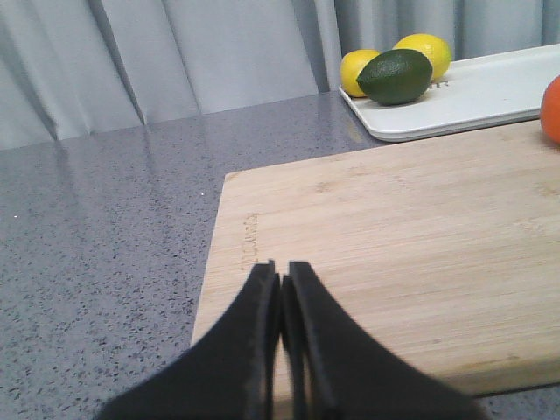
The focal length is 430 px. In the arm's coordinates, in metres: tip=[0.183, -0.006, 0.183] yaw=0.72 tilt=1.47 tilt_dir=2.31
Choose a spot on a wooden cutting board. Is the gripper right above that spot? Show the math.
Wooden cutting board: pixel (430, 235)
Spot straight below the gripper: below the picture
Offset right in the picture ≈ 0.080 m
Offset up in the picture ≈ 0.114 m
Picture right, in the arm's axes = (cos(yaw), sin(yaw)) = (cos(0.72), sin(0.72)) = (0.752, 0.659)
Picture up, in the arm's axes = (-sin(yaw), cos(yaw)) = (-0.659, 0.752)
Move = offset right × picture right + offset up × picture up = 0.080 × (0.752, 0.659) + 0.114 × (-0.659, 0.752) = (-0.015, 0.138) m
Goal = tip + move = (0.183, -0.006) + (-0.015, 0.138) = (0.168, 0.132) m
Distance to move = √((-0.015)² + 0.138²) = 0.139 m
Lined up (within 0.02 m)? 0.139 ≥ 0.02, so no
